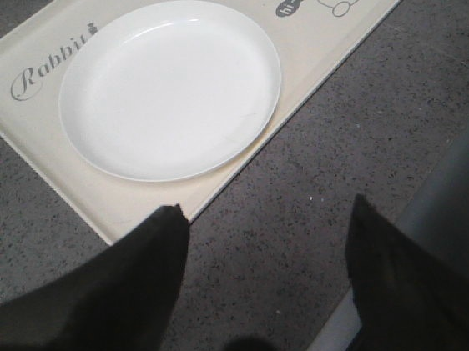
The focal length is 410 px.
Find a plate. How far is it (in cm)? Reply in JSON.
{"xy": [169, 92], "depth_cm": 35.6}
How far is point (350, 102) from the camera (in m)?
0.341
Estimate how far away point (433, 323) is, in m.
0.074
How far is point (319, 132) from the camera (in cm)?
33.1
